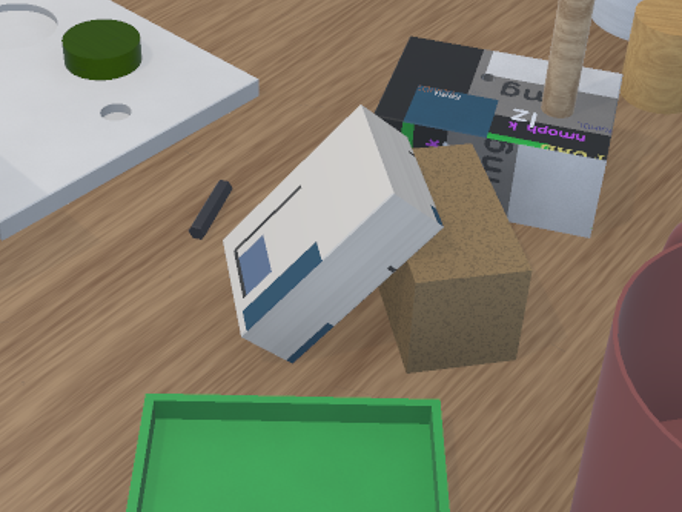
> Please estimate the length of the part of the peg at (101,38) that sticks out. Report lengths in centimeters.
~1.1 centimetres
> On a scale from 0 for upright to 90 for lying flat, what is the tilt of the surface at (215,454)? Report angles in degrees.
~90 deg
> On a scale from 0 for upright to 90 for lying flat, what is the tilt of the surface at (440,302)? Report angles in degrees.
~0 deg
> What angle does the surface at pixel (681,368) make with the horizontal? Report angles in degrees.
~89 deg
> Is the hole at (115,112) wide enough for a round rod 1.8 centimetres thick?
nope
